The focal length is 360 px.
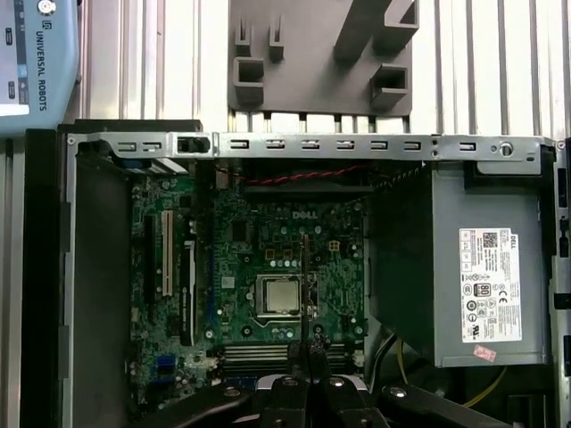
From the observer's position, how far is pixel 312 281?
37.3 centimetres

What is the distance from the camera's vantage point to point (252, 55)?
388 mm

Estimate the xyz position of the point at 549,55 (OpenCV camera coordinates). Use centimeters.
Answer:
(31.5, -19.4, 41.6)

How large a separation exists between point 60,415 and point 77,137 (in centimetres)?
17.1

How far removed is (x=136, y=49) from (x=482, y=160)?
36.5 centimetres

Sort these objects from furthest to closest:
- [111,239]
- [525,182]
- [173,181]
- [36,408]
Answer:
[173,181] → [111,239] → [525,182] → [36,408]

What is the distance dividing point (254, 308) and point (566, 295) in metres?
0.26

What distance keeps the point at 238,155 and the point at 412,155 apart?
11.1 cm

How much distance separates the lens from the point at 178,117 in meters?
0.39

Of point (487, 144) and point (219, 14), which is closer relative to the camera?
point (487, 144)

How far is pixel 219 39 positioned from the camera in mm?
393

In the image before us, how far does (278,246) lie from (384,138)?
18.4 cm

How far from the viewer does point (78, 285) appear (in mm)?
246

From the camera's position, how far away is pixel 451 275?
0.24 m

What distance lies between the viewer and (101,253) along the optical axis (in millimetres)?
300

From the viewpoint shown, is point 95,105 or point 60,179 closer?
point 60,179

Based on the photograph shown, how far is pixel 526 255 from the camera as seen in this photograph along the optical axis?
0.24 m

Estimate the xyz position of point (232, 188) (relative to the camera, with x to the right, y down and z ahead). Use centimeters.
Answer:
(-5.5, -3.2, 37.5)

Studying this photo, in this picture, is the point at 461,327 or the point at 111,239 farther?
the point at 111,239

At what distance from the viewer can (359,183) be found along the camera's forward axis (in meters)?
0.24

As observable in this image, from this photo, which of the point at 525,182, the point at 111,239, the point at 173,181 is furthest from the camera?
the point at 173,181

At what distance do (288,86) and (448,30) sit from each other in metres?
0.20

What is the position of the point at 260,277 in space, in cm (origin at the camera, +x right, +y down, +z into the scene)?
(-2.5, 6.1, 36.9)
